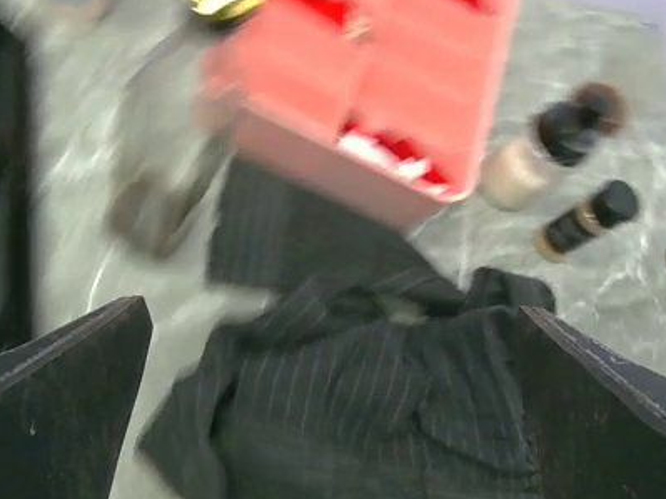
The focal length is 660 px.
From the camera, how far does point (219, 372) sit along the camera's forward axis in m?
0.44

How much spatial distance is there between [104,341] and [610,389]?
90 millimetres

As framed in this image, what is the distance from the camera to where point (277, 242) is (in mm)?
525

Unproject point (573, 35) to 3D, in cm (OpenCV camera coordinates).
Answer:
(30.4, -27.0, 80.9)

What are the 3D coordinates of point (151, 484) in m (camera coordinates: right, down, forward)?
(-0.120, 0.155, 0.436)

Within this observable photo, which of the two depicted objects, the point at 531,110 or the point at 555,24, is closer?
the point at 531,110

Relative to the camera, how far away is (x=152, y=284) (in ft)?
1.60

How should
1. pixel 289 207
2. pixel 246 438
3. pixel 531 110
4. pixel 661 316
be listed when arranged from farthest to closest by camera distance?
pixel 531 110 > pixel 661 316 > pixel 289 207 > pixel 246 438

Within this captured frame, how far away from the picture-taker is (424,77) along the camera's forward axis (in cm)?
60.8

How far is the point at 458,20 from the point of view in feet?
2.11

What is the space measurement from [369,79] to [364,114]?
0.05 m

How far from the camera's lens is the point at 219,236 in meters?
0.52

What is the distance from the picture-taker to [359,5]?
597 mm

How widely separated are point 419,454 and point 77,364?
1.320 feet

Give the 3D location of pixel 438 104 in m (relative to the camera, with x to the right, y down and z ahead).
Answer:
(0.097, -0.134, 0.596)

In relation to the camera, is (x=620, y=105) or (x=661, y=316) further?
(x=620, y=105)

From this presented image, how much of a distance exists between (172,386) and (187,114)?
0.21 meters

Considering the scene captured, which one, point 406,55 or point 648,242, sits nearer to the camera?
point 406,55

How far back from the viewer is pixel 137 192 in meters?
0.42

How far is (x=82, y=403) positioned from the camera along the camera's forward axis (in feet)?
0.38

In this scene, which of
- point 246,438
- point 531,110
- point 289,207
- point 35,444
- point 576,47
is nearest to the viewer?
point 35,444

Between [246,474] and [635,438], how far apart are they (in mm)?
371

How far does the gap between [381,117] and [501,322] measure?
0.683ft
